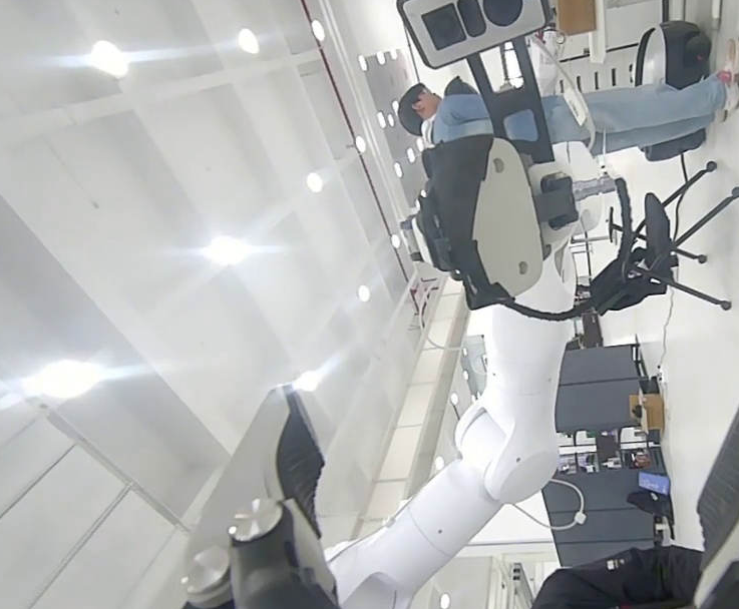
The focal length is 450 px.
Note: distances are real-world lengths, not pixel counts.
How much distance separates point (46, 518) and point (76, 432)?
0.56m

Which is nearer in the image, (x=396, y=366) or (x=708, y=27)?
(x=708, y=27)

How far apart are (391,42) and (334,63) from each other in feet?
2.58

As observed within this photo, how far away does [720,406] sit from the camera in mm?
2229

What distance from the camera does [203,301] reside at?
15.320ft

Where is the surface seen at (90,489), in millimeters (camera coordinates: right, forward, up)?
(-1793, 3738, -1322)

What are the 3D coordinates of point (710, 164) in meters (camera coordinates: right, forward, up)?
(1.906, 2.162, 0.821)

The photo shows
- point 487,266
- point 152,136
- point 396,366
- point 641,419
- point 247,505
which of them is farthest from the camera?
point 396,366

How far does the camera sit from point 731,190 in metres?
1.87

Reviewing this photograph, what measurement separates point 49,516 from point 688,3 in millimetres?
5011

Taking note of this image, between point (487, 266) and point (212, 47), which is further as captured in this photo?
point (212, 47)

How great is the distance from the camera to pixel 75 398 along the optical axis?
396.7 cm

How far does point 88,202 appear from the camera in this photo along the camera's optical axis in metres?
4.26

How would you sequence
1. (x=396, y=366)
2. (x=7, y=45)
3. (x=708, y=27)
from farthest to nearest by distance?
(x=396, y=366)
(x=7, y=45)
(x=708, y=27)

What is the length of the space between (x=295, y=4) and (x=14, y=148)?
12.267ft

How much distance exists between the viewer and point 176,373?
4348mm

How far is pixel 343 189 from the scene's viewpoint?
6110 mm

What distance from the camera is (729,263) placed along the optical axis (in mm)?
2017

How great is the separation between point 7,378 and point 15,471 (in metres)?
0.60

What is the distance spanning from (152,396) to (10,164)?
176.3cm

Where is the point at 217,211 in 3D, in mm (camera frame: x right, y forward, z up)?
(-1254, 4908, 803)

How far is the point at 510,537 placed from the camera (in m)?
4.37

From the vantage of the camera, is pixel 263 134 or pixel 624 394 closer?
pixel 624 394
